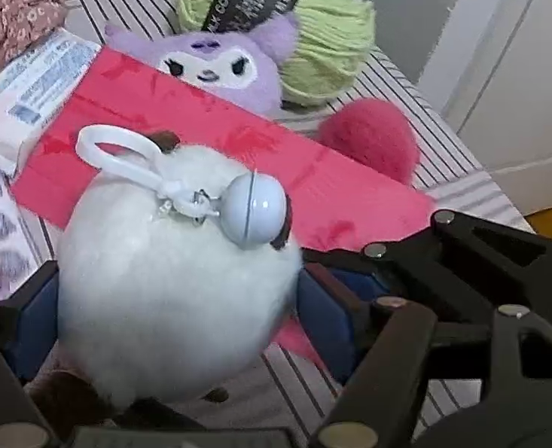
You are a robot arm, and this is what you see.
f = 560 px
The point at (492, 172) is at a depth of 43 inches.
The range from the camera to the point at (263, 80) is 11 inches.
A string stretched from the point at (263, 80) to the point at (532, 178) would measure 44 inches.
